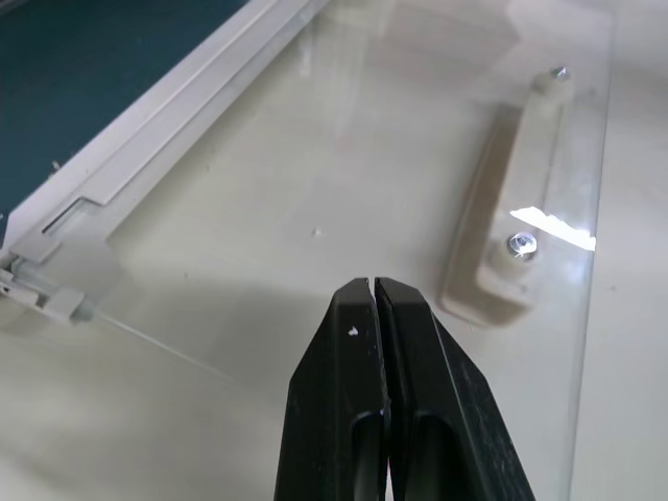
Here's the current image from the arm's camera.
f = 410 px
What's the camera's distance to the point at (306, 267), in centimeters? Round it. 15
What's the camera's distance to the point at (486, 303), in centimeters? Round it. 14
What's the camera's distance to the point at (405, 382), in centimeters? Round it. 6
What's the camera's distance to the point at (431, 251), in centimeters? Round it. 15
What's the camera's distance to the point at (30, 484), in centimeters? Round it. 11
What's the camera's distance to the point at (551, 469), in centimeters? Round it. 12
